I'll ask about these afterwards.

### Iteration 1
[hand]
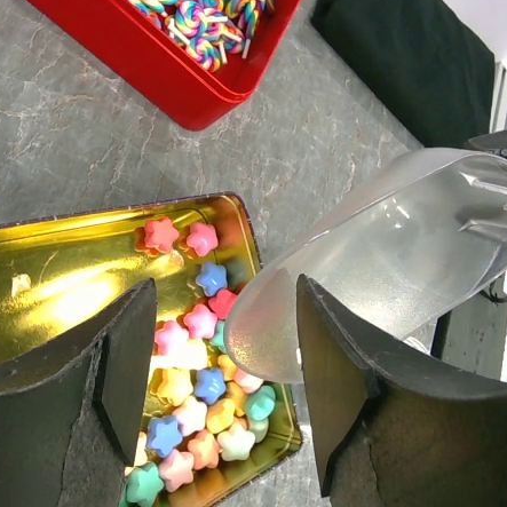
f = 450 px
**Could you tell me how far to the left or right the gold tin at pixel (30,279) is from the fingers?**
4.4 in to the left


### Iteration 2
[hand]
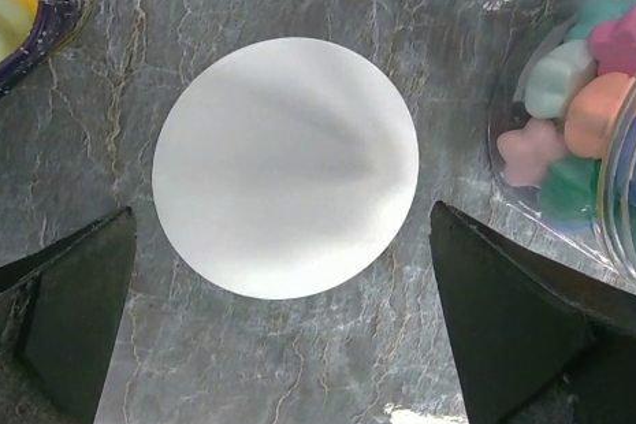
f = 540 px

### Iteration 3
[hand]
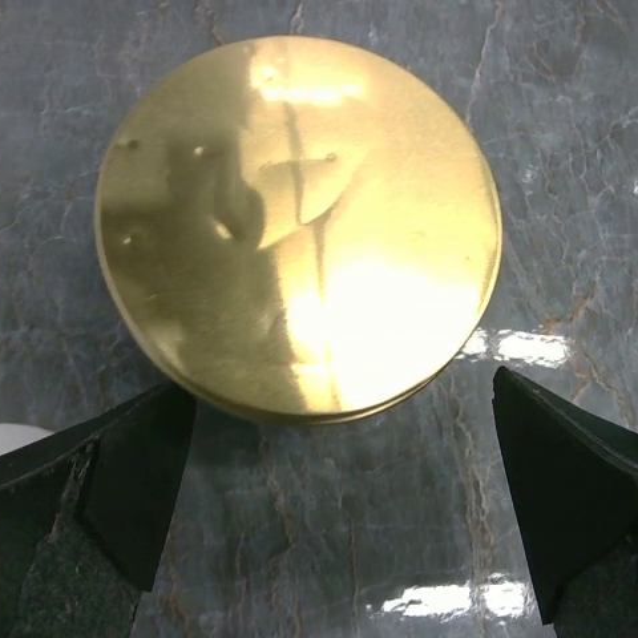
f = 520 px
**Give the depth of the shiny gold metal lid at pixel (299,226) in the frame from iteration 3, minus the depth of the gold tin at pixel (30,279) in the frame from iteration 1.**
-6.0 in

